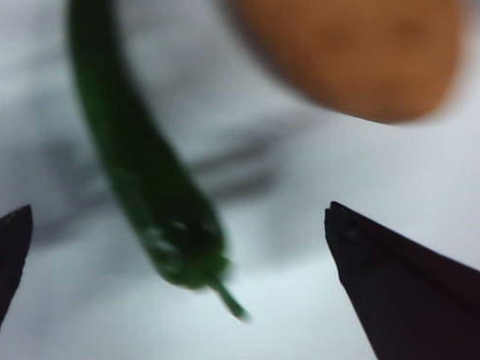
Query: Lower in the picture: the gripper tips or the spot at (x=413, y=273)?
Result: the spot at (x=413, y=273)
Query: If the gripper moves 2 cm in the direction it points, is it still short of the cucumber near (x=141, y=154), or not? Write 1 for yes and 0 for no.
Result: 1
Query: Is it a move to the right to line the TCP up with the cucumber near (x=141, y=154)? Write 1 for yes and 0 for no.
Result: 0
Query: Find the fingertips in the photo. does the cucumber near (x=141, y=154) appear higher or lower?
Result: higher
